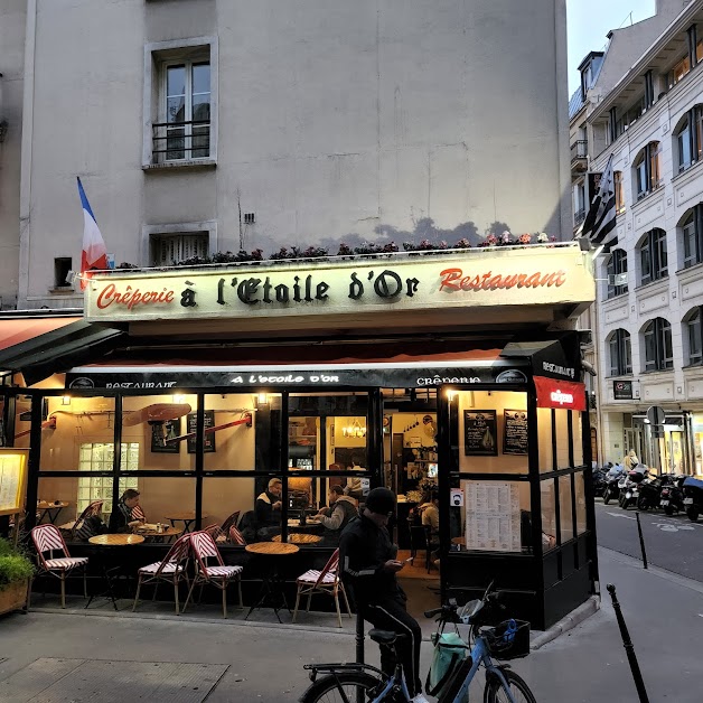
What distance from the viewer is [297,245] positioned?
10.4m

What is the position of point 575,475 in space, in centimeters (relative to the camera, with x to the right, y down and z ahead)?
(308, 170, 912)

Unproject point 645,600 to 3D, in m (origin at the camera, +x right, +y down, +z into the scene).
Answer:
(4.18, 3.54, 9.45)

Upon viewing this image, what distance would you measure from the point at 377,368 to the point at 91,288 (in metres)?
4.67

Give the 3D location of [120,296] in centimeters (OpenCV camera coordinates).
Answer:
(-339, -81, 977)

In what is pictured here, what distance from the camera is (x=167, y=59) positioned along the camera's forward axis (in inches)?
450

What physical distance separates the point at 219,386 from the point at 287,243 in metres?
2.89

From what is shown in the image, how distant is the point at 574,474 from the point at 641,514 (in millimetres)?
14105

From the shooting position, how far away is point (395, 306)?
29.2 feet

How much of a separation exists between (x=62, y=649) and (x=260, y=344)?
4781mm

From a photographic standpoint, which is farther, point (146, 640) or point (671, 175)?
point (671, 175)

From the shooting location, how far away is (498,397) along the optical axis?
27.6 ft

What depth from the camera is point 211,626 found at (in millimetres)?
7727

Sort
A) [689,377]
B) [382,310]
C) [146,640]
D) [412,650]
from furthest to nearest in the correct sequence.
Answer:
1. [689,377]
2. [382,310]
3. [146,640]
4. [412,650]

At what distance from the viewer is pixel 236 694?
575 cm

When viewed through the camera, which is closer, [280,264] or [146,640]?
[146,640]

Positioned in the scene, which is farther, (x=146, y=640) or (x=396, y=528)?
(x=396, y=528)

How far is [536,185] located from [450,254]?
78.7 inches

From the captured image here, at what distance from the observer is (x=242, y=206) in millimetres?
10656

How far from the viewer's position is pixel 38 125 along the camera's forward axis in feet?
37.8

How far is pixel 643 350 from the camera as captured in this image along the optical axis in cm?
3086

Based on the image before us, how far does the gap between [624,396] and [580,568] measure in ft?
74.1

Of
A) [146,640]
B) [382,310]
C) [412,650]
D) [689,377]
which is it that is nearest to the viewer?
[412,650]
